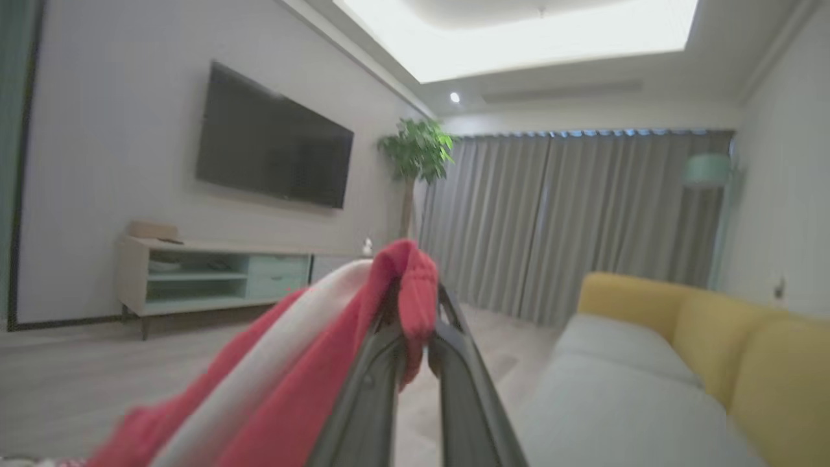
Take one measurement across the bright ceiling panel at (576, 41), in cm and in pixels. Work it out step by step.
Real span ≈ 225.7 cm
Opposite edges: (375, 41), (687, 41)
Apparent span = 687 − 375 = 312 px
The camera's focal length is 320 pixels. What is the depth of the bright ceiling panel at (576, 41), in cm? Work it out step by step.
Depth = focal length × real span / apparent span = 320 × 225.7 / 312 = 231.5 cm
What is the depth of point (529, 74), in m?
2.86
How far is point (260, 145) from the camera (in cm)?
217.9
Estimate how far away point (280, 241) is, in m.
2.50
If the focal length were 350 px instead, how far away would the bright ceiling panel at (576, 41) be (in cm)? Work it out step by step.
Depth = focal length × real span / apparent span = 350 × 225.7 / 312 = 253.2 cm
